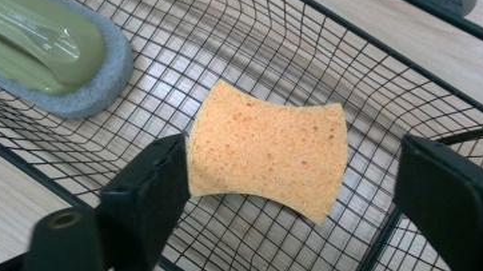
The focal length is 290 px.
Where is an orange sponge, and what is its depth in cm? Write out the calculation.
Location: (271, 147)
Edge pixels: (190, 132), (345, 167)
Apparent size = √((345 − 190)² + (167 − 132)²) = 159 px
Real size ≈ 10.0 cm
Depth = focal length × real size / apparent size = 290 × 10.0 / 159 = 18.2 cm
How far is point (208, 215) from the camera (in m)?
0.20
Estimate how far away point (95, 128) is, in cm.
21.4
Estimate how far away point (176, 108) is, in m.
0.22
